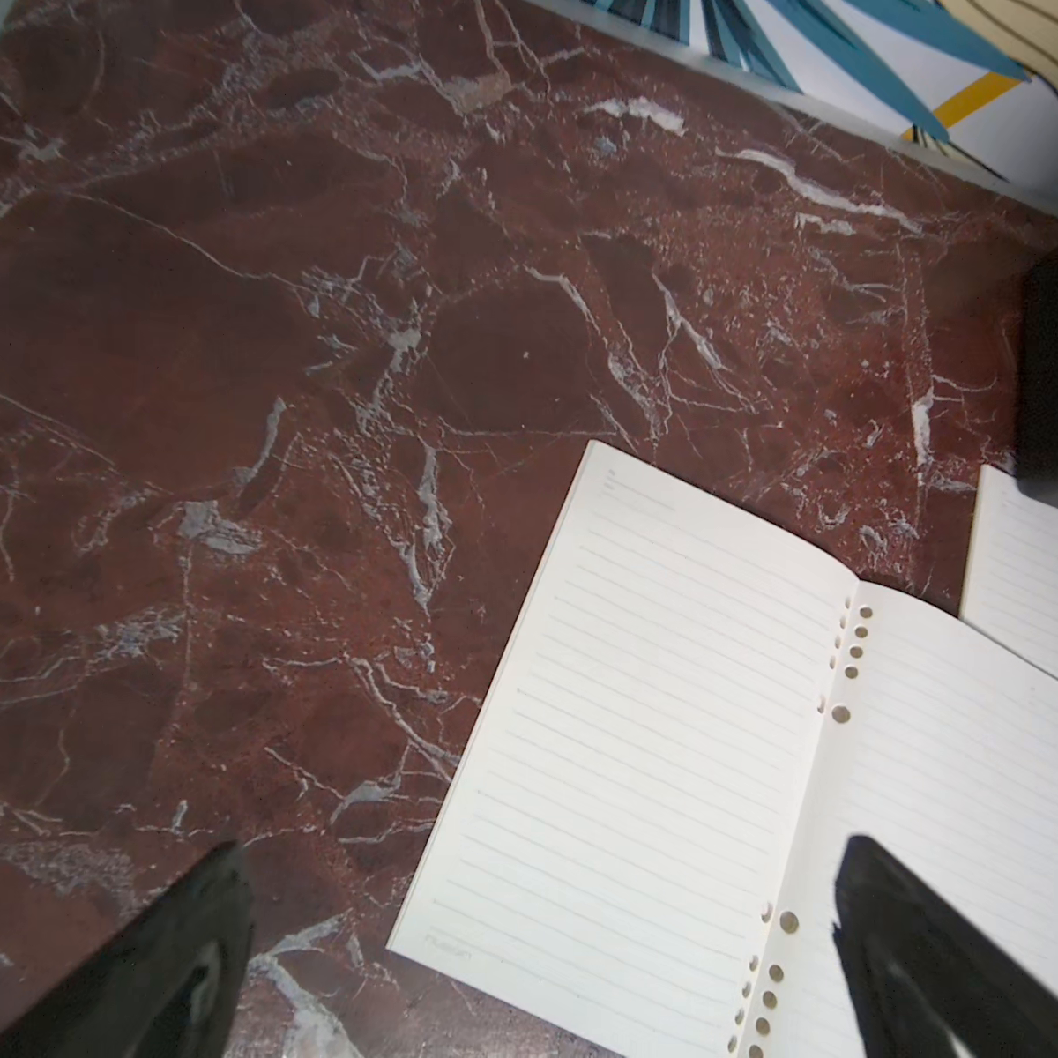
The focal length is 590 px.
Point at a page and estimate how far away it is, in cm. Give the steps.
Position in the image: (594, 883)
Endpoints: (485, 698), (794, 821)
Apparent span = √((794 − 485)² + (821 − 698)²) = 333 px
Actual span ≈ 14.9 cm
Distance from the camera = focal length × actual span / apparent span = 590 × 14.9 / 333 = 26.4 cm
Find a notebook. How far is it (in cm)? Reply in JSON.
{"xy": [735, 707], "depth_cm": 26.9}
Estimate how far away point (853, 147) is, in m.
0.34
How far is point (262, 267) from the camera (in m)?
0.26
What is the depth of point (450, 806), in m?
0.24
